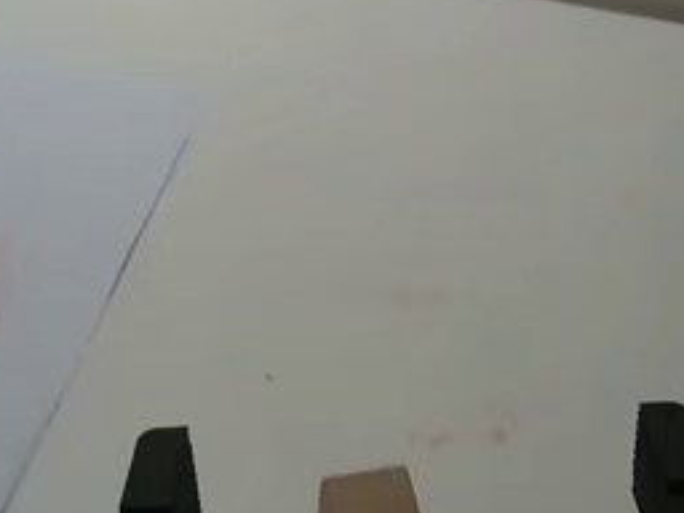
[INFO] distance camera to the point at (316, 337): 30.5 cm
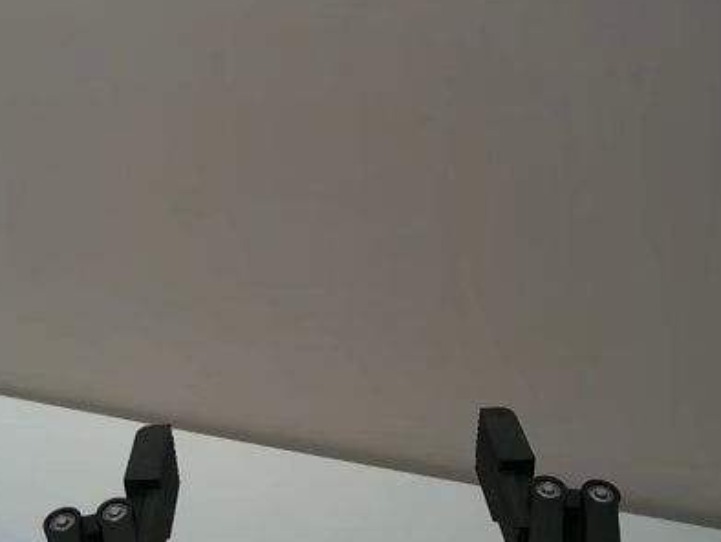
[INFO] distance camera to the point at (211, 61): 36.5 cm
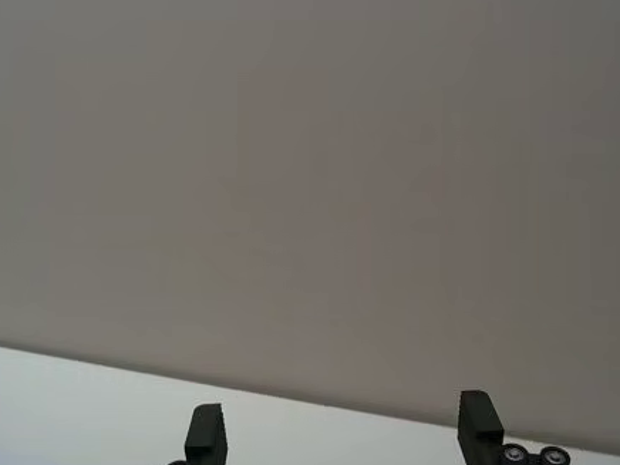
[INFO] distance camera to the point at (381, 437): 39.8 cm
